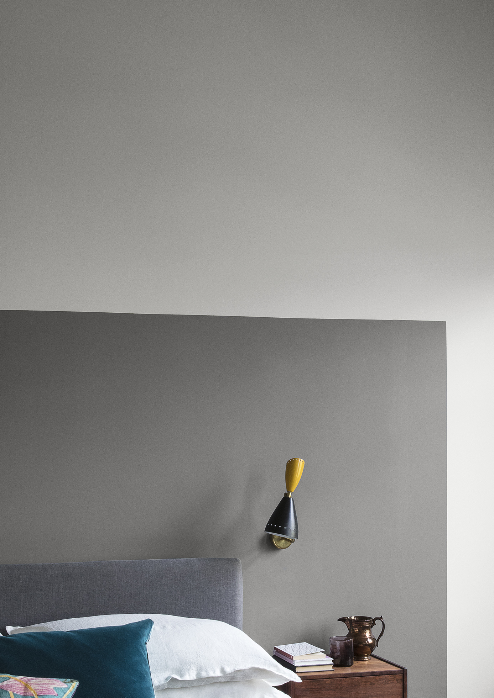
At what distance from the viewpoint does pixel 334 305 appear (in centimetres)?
456

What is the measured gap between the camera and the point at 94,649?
11.9 ft

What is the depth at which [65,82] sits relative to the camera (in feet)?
14.3

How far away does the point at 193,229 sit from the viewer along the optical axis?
4432 millimetres

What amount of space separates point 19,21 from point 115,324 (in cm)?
110

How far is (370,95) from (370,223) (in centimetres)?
49

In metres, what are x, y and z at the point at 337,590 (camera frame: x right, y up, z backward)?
(0.34, -0.91, -4.52)

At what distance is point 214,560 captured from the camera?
434 centimetres

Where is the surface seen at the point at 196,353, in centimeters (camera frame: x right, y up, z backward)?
(-18, -2, -442)

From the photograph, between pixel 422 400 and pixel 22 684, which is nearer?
pixel 22 684

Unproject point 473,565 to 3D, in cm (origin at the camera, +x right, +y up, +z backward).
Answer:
(88, -84, -467)

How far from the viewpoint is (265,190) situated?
178 inches

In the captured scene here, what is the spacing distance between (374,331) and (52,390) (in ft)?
4.02

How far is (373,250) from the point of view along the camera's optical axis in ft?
15.1

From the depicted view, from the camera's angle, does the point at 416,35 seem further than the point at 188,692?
Yes

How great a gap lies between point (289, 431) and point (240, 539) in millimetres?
441

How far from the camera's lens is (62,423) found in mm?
4289

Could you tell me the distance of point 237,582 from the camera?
4343 mm

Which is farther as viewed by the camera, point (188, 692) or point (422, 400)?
point (422, 400)

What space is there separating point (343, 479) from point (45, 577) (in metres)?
1.16

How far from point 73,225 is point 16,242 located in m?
0.20
